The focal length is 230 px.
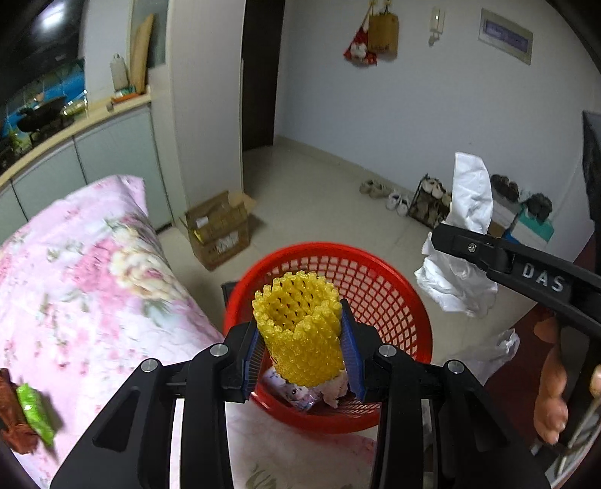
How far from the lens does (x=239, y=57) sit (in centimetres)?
69.3

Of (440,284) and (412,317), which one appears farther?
(412,317)

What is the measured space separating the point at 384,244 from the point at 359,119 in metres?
1.049

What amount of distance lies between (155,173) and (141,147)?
16.9 centimetres

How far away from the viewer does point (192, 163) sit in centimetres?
85.0

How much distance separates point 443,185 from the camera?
4.791 feet

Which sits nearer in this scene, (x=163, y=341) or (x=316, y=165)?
(x=163, y=341)

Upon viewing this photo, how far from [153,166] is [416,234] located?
5.243ft

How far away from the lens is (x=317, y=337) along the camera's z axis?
0.308ft

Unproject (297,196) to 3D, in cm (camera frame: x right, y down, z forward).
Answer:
(-2.0, -32.2, 156.2)

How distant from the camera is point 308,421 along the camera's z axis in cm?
13.8

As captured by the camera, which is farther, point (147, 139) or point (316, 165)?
point (316, 165)

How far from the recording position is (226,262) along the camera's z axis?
1.096 meters

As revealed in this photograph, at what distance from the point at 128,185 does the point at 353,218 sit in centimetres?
127.9

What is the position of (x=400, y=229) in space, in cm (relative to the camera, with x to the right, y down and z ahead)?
(64.8, -10.0, 142.4)

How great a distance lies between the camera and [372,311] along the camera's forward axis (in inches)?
11.68

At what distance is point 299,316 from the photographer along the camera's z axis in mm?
114
